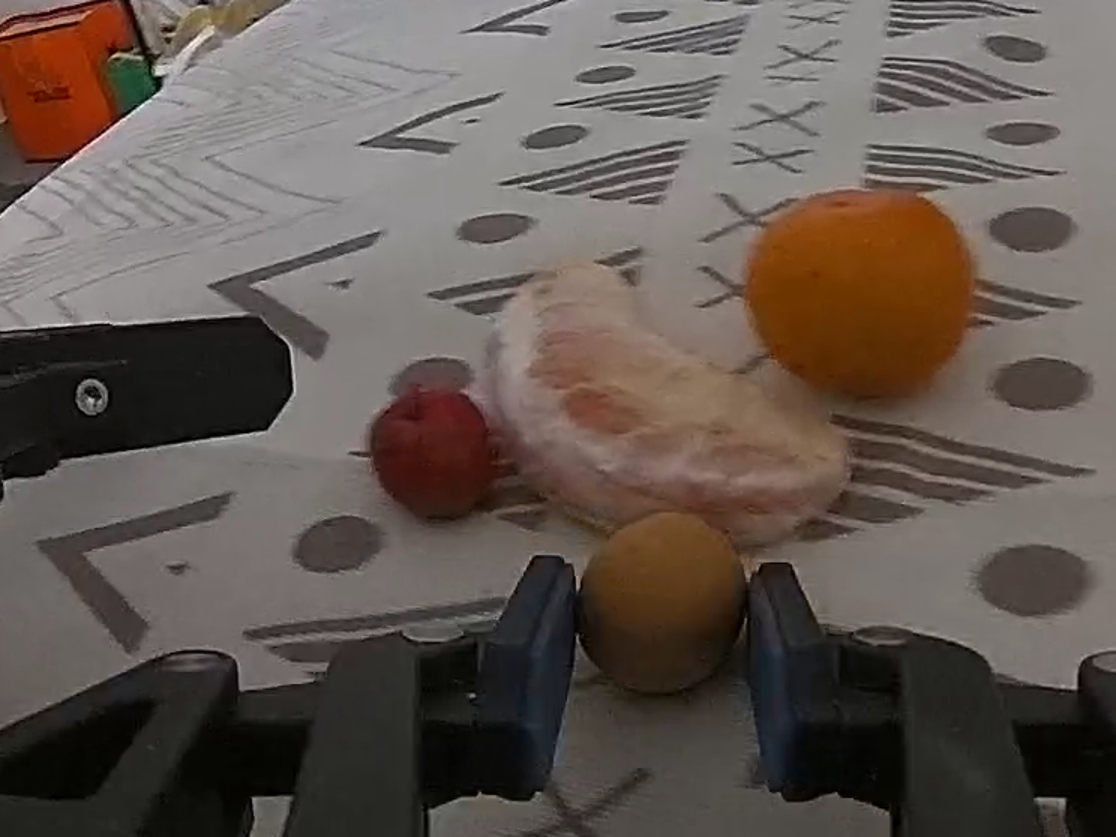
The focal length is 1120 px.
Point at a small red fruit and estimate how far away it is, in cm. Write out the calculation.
Pixel: (432, 455)
Edges: (420, 388), (443, 519)
Size in the image = sqrt((443 - 420)^2 + (519 - 388)^2) = 133 px
True size: about 2.4 cm
Distance = focal length * true size / size in the image = 1120 * 2.4 / 133 = 20.2 cm
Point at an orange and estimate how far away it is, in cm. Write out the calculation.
Pixel: (858, 285)
Edges: (744, 289), (972, 298)
Size in the image = sqrt((972 - 744)^2 + (298 - 289)^2) = 228 px
True size: about 4.1 cm
Distance = focal length * true size / size in the image = 1120 * 4.1 / 228 = 20.1 cm
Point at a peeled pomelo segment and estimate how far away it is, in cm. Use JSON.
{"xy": [624, 428], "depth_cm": 18.5}
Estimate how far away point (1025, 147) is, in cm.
26.3
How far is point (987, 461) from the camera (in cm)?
18.8
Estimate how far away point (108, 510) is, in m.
0.216
